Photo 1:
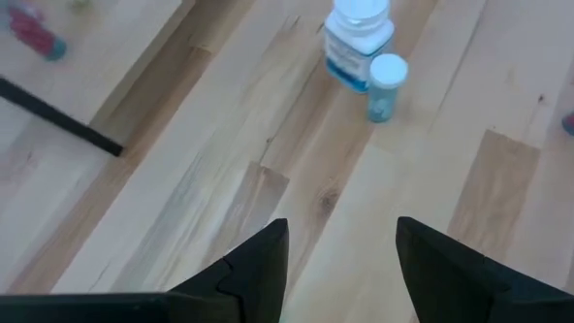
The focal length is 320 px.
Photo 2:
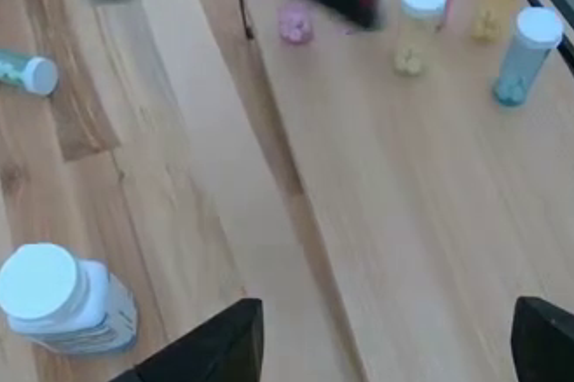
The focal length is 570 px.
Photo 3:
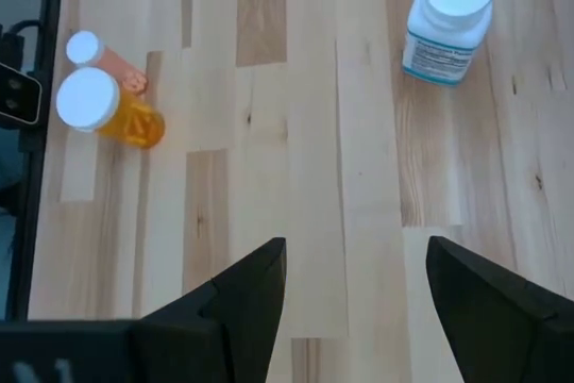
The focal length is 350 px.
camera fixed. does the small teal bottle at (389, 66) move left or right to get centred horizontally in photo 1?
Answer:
left
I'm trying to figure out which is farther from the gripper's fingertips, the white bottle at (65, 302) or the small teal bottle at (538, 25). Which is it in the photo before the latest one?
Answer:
the small teal bottle
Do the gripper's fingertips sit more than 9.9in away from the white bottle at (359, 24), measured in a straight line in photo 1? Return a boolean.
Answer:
false
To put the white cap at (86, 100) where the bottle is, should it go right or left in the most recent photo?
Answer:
right
